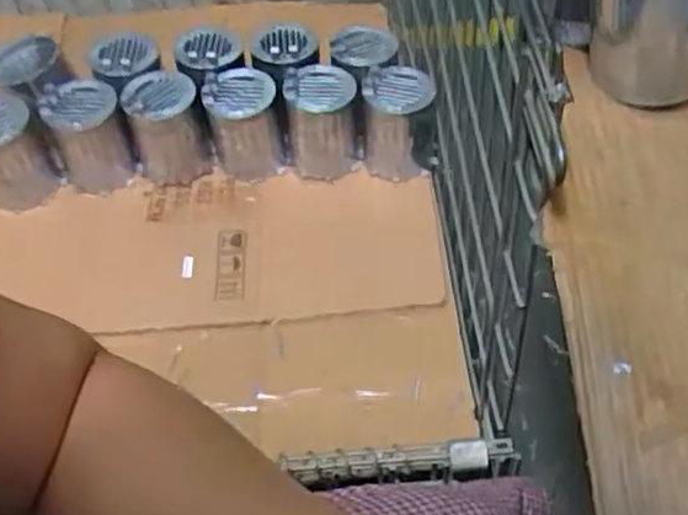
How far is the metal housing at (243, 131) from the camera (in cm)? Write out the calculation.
Opposite edges: (235, 68), (249, 181)
Real span ≈ 14.4 cm
Span in the image = sqrt((249 - 235)^2 + (181 - 68)^2) = 114 px
Focal length ≈ 840 px
Depth = focal length * real span / span in the image = 840 * 14.4 / 114 = 106.1 cm
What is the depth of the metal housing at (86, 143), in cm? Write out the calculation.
Opposite edges: (68, 81), (116, 190)
Real span ≈ 14.6 cm
Span in the image = sqrt((116 - 68)^2 + (190 - 81)^2) = 119 px
Depth = focal length * real span / span in the image = 840 * 14.6 / 119 = 103.1 cm
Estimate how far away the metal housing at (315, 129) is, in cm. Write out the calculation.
Opposite edges: (321, 63), (321, 181)
Real span ≈ 14.9 cm
Span in the image = 181 - 63 = 118 px
Depth = focal length * real span / span in the image = 840 * 14.9 / 118 = 106.1 cm
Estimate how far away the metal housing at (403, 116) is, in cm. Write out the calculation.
Opposite edges: (398, 64), (402, 181)
Real span ≈ 14.9 cm
Span in the image = sqrt((402 - 398)^2 + (181 - 64)^2) = 117 px
Depth = focal length * real span / span in the image = 840 * 14.9 / 117 = 107.0 cm
